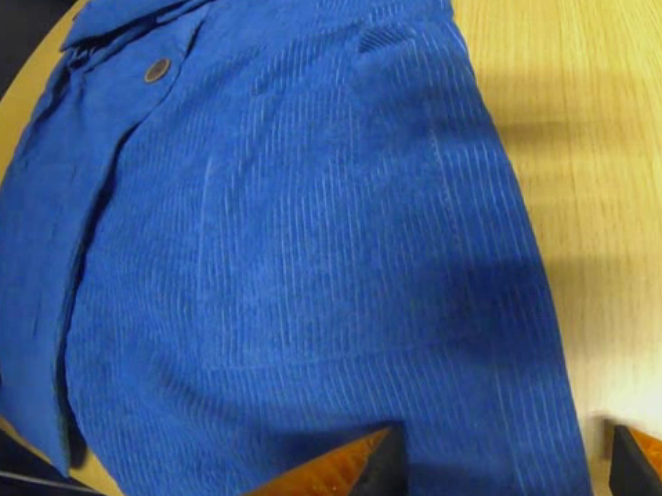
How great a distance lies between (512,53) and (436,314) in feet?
0.457

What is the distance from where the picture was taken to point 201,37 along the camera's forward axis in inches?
10.54

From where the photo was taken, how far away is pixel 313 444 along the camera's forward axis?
146 mm

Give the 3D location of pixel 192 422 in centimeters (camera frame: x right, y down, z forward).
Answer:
(-6.2, 7.5, 16.3)

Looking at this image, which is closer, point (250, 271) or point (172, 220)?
point (250, 271)

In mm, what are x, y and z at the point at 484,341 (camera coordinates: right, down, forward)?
(49, 35, 134)

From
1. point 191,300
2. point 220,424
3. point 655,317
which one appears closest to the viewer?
point 655,317

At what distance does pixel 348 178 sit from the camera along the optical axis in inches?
6.87

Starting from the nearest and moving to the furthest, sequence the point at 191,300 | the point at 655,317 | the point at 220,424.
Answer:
the point at 655,317, the point at 220,424, the point at 191,300

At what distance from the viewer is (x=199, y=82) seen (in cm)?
23.7

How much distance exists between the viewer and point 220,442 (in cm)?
15.7

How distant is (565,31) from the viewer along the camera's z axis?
170mm

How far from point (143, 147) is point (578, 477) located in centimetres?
26.5

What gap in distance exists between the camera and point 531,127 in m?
0.157

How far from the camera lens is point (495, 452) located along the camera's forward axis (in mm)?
122

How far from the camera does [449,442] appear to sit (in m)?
0.128

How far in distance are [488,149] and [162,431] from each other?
187 mm

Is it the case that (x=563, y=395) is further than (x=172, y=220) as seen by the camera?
No

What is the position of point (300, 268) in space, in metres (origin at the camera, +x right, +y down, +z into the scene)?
(-0.012, 0.009, 0.168)

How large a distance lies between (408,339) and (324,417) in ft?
0.148

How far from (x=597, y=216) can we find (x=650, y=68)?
92mm

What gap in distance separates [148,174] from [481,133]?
167mm

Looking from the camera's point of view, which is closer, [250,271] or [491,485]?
[491,485]
